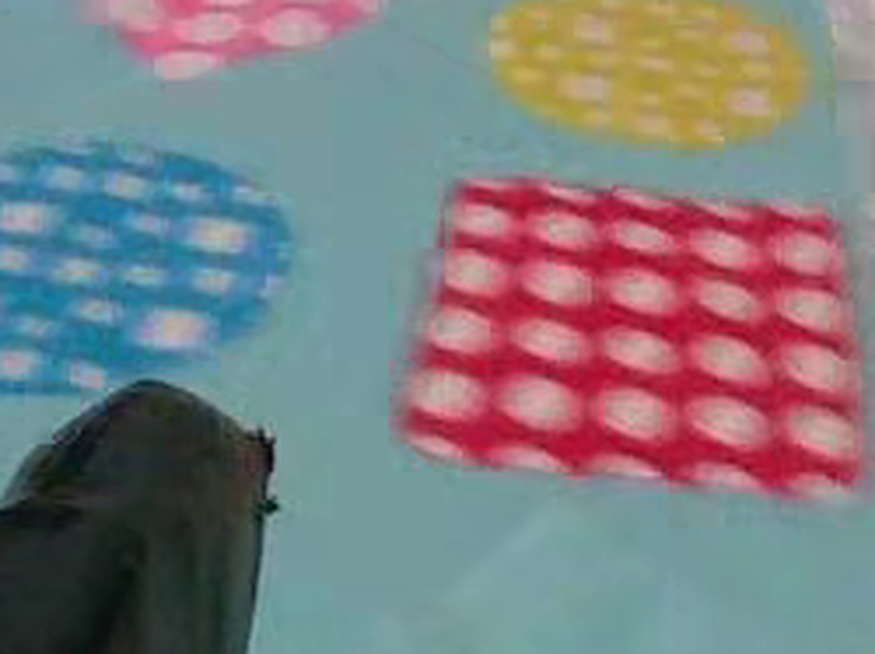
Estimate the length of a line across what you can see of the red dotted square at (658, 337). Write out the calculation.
Real span: about 13.8 cm
Edge pixels: (423, 313), (858, 359)
Apparent span = sqrt((858 - 423)^2 + (359 - 313)^2) = 437 px
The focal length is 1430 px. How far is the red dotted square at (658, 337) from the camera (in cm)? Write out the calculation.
Depth = focal length * real span / apparent span = 1430 * 13.8 / 437 = 45.2 cm
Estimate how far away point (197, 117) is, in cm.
51.9
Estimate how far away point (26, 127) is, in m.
0.50
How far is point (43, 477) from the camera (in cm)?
8.1
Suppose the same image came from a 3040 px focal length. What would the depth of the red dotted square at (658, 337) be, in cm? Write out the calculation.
Depth = focal length * real span / apparent span = 3040 * 13.8 / 437 = 96.0 cm
